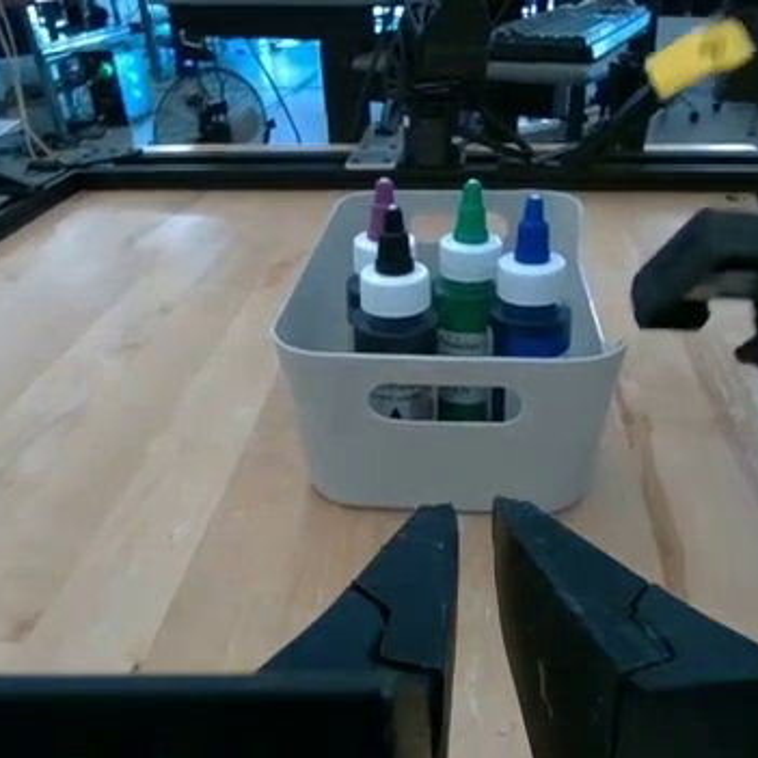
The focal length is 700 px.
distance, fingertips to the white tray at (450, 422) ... 16 cm
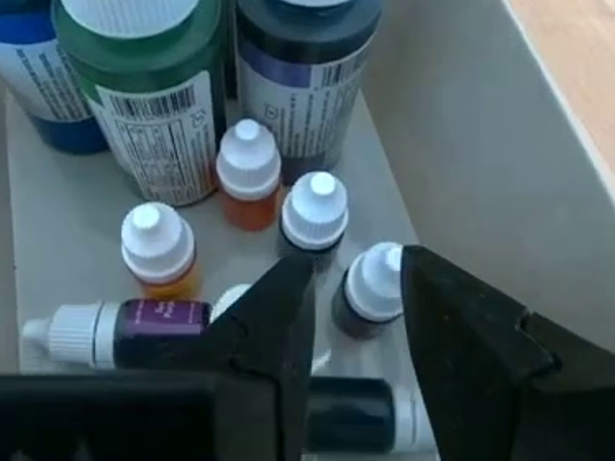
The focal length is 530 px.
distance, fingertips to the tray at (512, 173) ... 4 cm
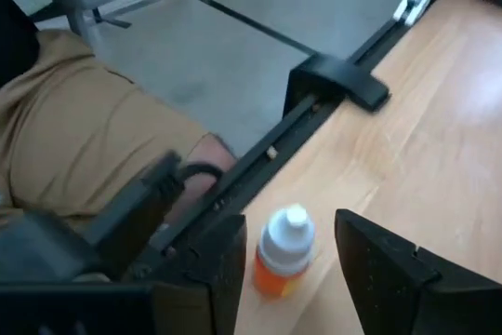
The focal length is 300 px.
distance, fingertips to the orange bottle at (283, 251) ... 2 cm
